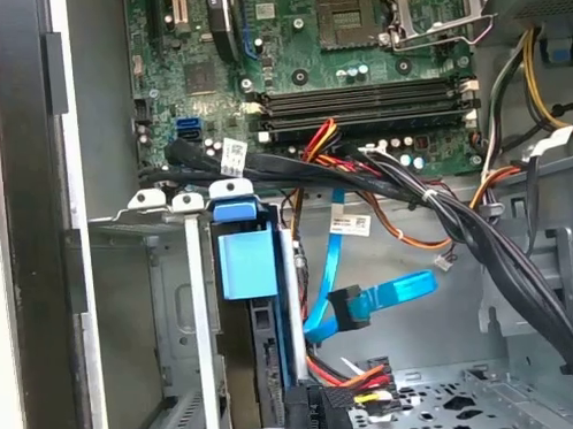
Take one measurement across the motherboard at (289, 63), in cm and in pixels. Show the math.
Actual size ≈ 24.2 cm
Edge pixels: (131, 63), (471, 63)
Size in the image = 471 − 131 = 340 px
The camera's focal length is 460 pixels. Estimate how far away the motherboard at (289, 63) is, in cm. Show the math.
Depth = focal length × actual size / size in the image = 460 × 24.2 / 340 = 32.7 cm
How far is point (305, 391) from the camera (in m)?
0.160
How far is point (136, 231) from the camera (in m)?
0.284
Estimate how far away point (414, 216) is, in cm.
33.7
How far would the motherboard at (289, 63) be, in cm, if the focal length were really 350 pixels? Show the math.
Depth = focal length × actual size / size in the image = 350 × 24.2 / 340 = 24.9 cm
